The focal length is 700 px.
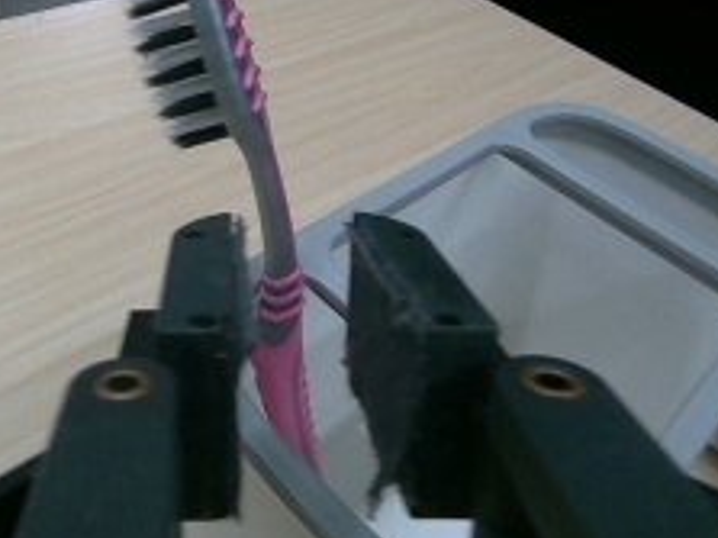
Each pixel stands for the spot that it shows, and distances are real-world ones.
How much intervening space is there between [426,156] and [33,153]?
7.94 inches

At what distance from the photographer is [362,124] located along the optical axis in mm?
388

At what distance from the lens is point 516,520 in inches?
2.83

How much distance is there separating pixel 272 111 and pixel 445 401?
12.47 inches

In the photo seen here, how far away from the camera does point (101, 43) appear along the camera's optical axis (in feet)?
1.25

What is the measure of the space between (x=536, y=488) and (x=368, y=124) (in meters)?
0.34

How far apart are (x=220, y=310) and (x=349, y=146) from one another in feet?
0.99

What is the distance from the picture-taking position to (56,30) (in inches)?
14.92

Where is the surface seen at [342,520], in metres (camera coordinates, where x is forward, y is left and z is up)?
(0.094, 0.003, -0.033)

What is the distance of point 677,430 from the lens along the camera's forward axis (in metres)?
0.12

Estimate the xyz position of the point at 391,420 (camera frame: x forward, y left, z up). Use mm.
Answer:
(87, -3, -18)

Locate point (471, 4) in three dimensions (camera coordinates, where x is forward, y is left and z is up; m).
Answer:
(0.528, -0.082, 0.197)

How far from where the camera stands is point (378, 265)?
0.309 feet

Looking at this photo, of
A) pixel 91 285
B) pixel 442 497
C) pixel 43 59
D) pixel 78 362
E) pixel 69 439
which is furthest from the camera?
pixel 43 59

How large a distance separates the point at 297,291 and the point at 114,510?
57 millimetres

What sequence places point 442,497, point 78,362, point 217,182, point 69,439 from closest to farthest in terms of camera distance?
point 69,439 < point 442,497 < point 78,362 < point 217,182

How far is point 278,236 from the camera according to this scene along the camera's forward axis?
0.10 meters

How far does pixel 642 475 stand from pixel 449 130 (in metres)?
0.35

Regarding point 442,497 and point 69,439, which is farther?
point 442,497

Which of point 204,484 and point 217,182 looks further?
point 217,182

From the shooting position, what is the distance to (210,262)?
0.09 metres

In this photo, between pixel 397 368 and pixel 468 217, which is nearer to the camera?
pixel 397 368

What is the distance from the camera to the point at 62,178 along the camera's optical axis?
0.974 feet
